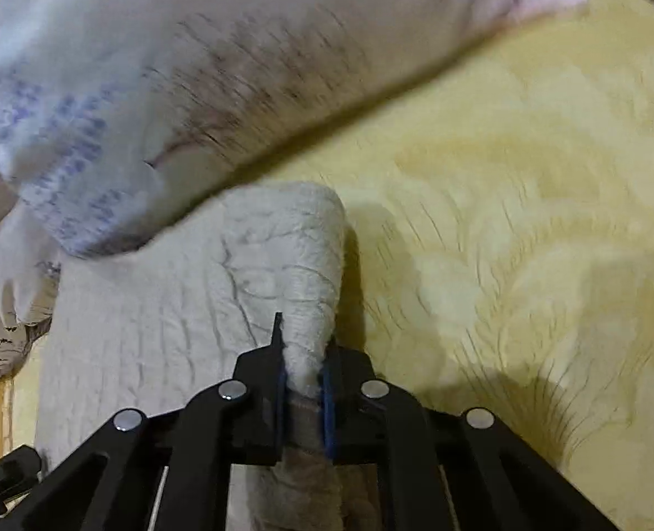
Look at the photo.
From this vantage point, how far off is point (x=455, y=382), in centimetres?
12.5 cm

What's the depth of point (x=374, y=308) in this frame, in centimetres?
15.3 cm

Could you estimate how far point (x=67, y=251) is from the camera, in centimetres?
22.5 cm

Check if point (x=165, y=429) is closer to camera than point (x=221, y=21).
yep

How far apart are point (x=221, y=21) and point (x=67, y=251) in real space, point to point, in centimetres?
22.2 cm

